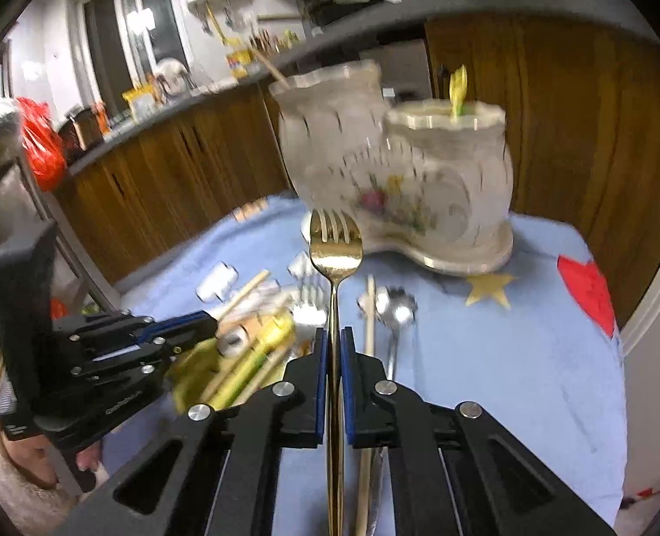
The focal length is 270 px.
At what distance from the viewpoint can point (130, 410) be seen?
96 millimetres

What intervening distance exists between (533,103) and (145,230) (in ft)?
5.020

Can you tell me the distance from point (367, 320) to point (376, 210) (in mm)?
76

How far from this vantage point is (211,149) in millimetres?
1133

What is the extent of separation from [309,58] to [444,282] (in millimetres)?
831

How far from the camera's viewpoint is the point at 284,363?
0.169 meters

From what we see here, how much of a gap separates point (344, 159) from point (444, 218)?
0.072 metres

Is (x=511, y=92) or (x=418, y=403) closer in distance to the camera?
(x=418, y=403)

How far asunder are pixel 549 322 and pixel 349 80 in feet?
0.675

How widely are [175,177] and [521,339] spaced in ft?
4.585

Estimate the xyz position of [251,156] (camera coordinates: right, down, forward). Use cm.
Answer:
(-40.0, -57.3, 125.9)

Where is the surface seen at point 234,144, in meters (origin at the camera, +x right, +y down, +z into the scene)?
(-0.472, -0.614, 1.180)

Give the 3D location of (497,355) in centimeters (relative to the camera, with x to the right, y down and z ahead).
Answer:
(10.1, 5.2, 13.4)

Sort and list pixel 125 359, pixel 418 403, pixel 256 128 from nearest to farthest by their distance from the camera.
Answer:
pixel 418 403 < pixel 125 359 < pixel 256 128

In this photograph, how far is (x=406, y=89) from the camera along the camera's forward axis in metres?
0.420

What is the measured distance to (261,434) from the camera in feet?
0.190

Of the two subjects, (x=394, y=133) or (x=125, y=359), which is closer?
(x=125, y=359)

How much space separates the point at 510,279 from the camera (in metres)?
0.171

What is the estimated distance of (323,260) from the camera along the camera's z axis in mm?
145

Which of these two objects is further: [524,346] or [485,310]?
[485,310]

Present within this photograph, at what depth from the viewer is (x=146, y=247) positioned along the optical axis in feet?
3.905

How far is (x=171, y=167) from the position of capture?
3.521 feet

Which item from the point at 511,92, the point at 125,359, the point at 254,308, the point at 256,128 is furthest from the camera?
the point at 256,128
